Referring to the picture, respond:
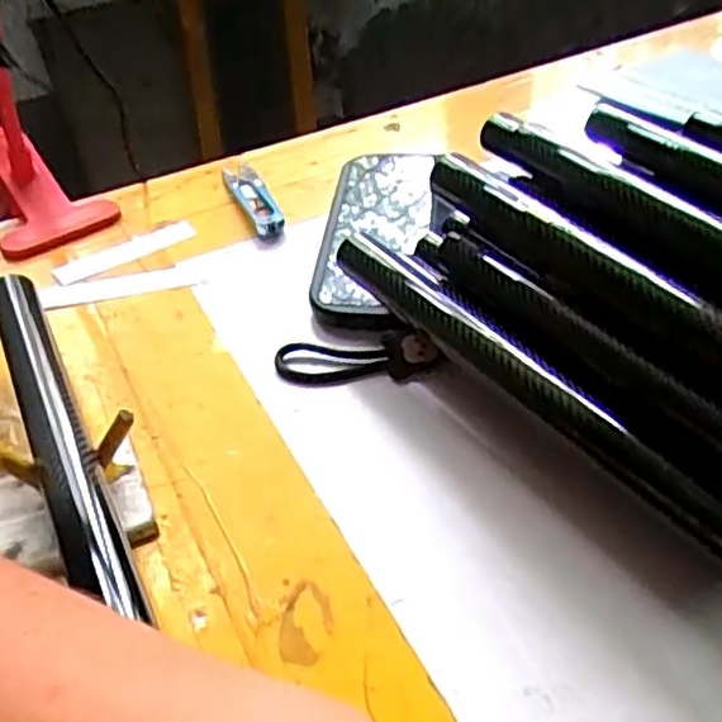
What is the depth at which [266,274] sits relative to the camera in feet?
1.508

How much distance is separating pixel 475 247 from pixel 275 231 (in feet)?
0.501

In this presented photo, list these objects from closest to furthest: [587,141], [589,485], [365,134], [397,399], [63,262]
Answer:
[589,485] < [397,399] < [587,141] < [63,262] < [365,134]

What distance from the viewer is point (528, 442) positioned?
1.068 feet

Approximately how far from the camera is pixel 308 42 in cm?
148.6

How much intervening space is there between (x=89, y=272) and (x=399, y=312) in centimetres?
20.0

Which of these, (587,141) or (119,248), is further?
(119,248)

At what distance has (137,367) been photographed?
1.261 ft

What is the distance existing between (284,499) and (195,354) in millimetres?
111

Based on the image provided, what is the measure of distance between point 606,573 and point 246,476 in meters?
0.148

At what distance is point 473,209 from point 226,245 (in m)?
0.168

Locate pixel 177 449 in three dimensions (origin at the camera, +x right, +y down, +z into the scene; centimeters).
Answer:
(-8.2, 3.9, 34.4)

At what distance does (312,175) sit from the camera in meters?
0.523

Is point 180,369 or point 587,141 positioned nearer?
point 180,369

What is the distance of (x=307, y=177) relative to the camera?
51.9 centimetres

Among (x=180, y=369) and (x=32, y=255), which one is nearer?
(x=180, y=369)

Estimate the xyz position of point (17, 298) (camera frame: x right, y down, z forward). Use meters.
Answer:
(-0.165, -0.030, 0.369)

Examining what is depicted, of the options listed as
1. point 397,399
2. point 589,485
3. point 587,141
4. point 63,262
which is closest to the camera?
point 589,485

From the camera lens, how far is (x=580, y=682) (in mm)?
251

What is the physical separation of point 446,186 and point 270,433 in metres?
0.142

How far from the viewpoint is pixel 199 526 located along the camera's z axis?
1.009 ft

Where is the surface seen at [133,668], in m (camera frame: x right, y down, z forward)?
(-0.043, 0.058, 0.145)

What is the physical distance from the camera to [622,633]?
10.54 inches
